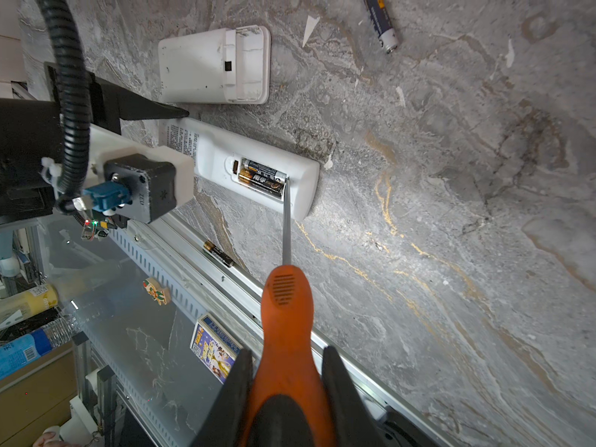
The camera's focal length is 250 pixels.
What's the length of the vector from the spot at (505, 105) to the spot at (572, 85)?
a: 7 mm
b: 26 mm
c: 14 mm
-> b: 26 mm
What's the length of the vector from the spot at (560, 95) to the spot at (159, 235)?
a: 217 mm
b: 405 mm
-> b: 405 mm
What's the length of the vector from the spot at (60, 232) to the spot at (208, 336)?
a: 886 mm
b: 493 mm
c: 153 mm
d: 275 mm
-> b: 493 mm
At what distance from the camera does the spot at (211, 417) appear?
a: 119 mm
b: 62 mm
-> b: 62 mm
I need to know which is nearer the camera, the spot at (505, 105) or the spot at (60, 232).
a: the spot at (60, 232)
b: the spot at (505, 105)
-> b: the spot at (505, 105)
Need depth of the spot at (560, 95) from the camera.
a: 247 mm
b: 138 mm
c: 77 mm
d: 442 mm
-> b: 138 mm
Is it more than 580 mm from the camera to the spot at (208, 336)?
a: No
b: Yes
-> a: No
